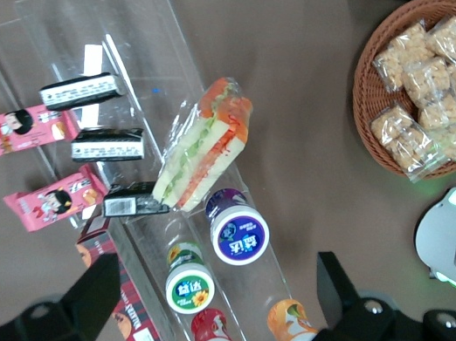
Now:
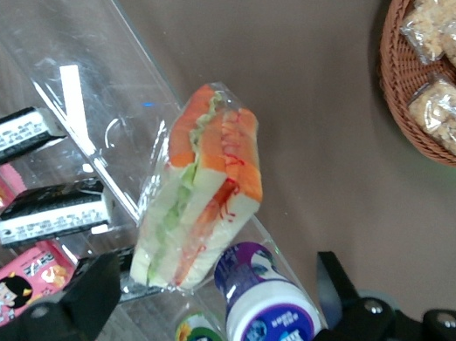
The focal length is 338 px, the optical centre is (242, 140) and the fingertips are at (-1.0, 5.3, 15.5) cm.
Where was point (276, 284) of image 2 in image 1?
[246, 207]
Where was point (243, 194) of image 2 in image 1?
[236, 137]
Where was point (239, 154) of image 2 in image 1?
[238, 120]
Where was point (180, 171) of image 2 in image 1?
[204, 120]
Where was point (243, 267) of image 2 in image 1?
[226, 199]
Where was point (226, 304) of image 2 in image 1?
[212, 217]
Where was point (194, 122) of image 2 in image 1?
[214, 98]
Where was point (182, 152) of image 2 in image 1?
[206, 110]
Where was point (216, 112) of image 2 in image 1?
[227, 95]
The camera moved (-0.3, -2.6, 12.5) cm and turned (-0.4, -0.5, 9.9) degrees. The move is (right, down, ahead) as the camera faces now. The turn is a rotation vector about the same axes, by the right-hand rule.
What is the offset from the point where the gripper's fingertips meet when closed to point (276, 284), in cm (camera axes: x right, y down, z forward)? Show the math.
Match in image 1: (246, 207)
Lens distortion: small
Without the rotation = (246, 207) rotated by (0.4, 0.5, -9.9) degrees = (260, 203)
Shift in y = 203 - 284 = -81 px
Pixels from centre = 203 - 140 = 63 px
Depth = (focal length * move down - pixels from centre * move ahead) / shift = (338 * (-2.6) - 63 * 12.5) / (-81) = (-878.8 - 787.5) / (-81) = -1666.3 / (-81) = 20.6 cm
Right of the camera = (x - centre x) * depth / focal length = (276 - 242) * 20.6 / 338 = 2.1 cm
Down from the camera = (y - centre y) * depth / focal length = (284 - 140) * 20.6 / 338 = 8.8 cm
Offset = (right, down, depth) - fingertips = (2.1, 8.8, 20.6) - (-1.0, 5.3, 15.5) = (3.1, 3.5, 5.1) cm
Between the fingers? no
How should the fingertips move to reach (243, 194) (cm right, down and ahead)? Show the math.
Match in image 1: (236, 137)
Lens distortion: small
Without the rotation = (236, 137) rotated by (0.4, 0.5, -9.9) degrees = (238, 135)
Shift in y = 135 - 194 = -59 px
Pixels from centre = 135 - 140 = -5 px
Depth = (focal length * move down - pixels from centre * move ahead) / shift = (338 * (-2.6) - (-5) * 12.5) / (-59) = (-878.8 - (-62.5)) / (-59) = -816.3 / (-59) = 13.8 cm
Right of the camera = (x - centre x) * depth / focal length = (243 - 242) * 13.8 / 338 = 0.0 cm
Down from the camera = (y - centre y) * depth / focal length = (194 - 140) * 13.8 / 338 = 2.2 cm
Offset = (right, down, depth) - fingertips = (0.0, 2.2, 13.8) - (-1.0, 5.3, 15.5) = (1.0, -3.1, -1.7) cm
Between the fingers? no
